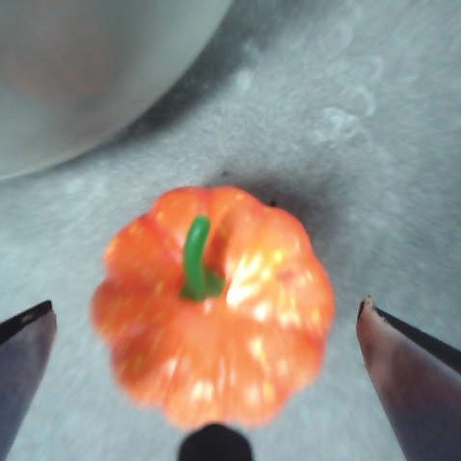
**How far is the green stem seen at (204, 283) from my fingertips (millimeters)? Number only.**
10

